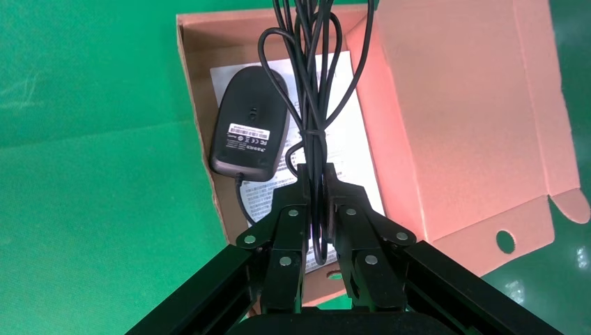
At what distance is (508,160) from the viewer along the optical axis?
1.081 feet

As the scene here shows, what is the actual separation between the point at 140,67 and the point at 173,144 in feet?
0.236

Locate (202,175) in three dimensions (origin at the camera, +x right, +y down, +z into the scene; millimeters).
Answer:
(-86, 4, 275)

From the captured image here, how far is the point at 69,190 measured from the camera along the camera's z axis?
0.238 metres

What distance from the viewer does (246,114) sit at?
0.260 m

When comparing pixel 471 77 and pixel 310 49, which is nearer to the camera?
pixel 310 49

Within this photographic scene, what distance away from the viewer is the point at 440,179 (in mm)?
299

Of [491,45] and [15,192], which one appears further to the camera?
[491,45]

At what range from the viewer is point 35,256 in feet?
0.744

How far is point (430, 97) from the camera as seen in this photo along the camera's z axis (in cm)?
29.1

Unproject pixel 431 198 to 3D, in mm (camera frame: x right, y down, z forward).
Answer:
(130, 27, 296)

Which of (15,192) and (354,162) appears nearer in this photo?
(15,192)

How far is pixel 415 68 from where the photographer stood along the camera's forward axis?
0.936 ft

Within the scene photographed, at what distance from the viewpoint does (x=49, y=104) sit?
0.235 metres

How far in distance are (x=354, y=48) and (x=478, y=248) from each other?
0.242 meters

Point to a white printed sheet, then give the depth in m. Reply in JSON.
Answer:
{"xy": [355, 139], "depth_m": 0.330}

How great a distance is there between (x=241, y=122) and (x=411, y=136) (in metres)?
0.157

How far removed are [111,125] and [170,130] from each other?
0.046 metres

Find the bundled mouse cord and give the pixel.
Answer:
(316,84)
